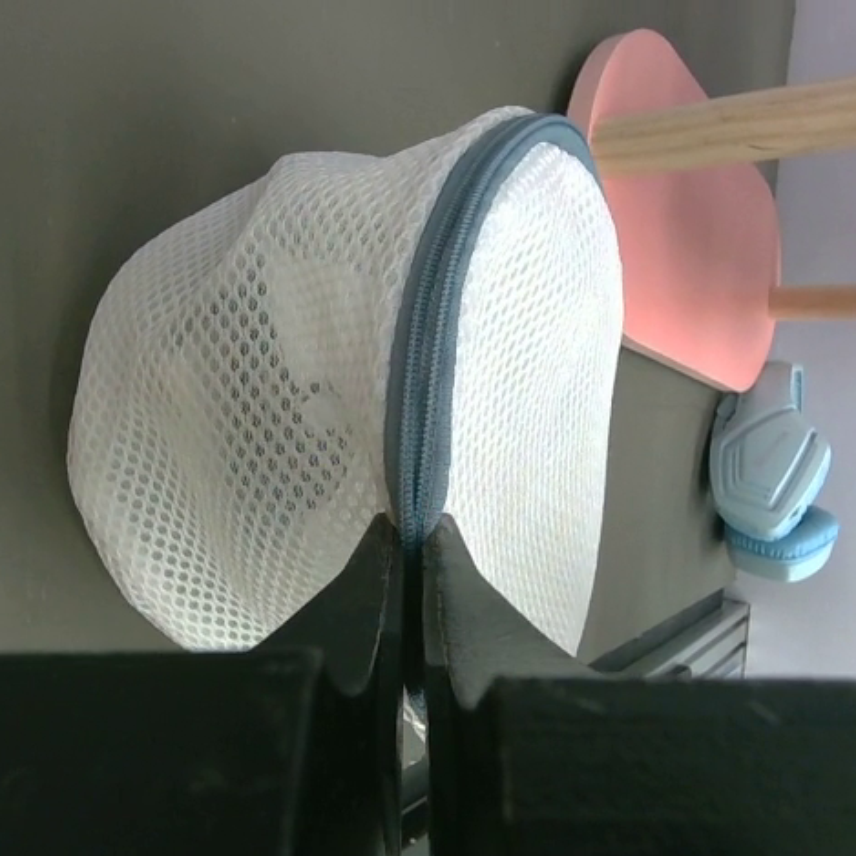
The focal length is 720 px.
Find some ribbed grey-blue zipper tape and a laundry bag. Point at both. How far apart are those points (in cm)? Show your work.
Ribbed grey-blue zipper tape: at (418, 433), depth ≈ 12.6 cm
Laundry bag: at (369, 336), depth ≈ 13.2 cm
Gap across the image ≈ 2.0 cm
Depth gap = 13.2 − 12.6 = 0.6 cm
Total distance = √(gap across the image² + depth gap²) = √(2.0² + 0.6²) = 2.1 cm
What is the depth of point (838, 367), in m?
0.743
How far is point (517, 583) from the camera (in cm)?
19.9
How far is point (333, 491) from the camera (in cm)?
14.5
